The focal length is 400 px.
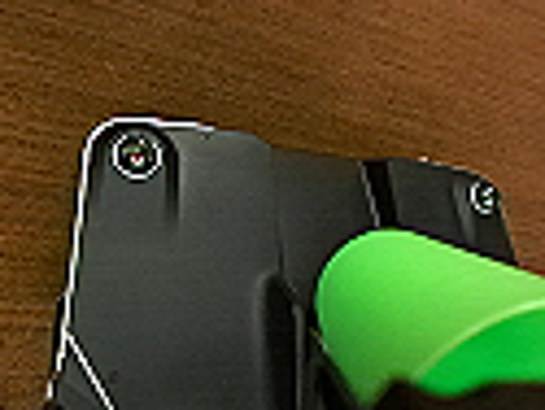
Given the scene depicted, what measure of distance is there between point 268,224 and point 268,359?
0.15m

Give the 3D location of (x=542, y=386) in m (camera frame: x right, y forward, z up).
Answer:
(0.064, 0.093, -0.043)

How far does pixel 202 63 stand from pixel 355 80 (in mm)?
333

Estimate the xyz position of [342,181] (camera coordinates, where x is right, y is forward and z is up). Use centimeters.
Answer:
(11.1, 63.1, 3.8)

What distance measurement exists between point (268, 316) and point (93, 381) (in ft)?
0.59

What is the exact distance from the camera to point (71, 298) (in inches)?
15.18

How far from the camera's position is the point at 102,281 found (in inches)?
15.76

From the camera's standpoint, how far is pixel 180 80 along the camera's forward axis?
0.70 m

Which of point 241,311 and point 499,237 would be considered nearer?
point 241,311

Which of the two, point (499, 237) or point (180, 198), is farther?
point (499, 237)

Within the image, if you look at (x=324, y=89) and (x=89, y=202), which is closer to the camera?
(x=89, y=202)

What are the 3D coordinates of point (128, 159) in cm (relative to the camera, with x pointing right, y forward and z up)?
(-16.4, 45.0, 5.2)

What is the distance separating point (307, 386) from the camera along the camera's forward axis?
39.7cm

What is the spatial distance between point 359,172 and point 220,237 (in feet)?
0.98

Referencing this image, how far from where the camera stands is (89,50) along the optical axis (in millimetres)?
585

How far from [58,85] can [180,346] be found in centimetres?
40.0

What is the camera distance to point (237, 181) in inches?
19.42

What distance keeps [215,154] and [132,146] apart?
0.323 feet

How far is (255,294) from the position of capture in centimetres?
44.4

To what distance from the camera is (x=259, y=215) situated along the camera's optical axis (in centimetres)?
48.5

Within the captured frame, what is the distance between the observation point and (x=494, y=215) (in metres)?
0.67
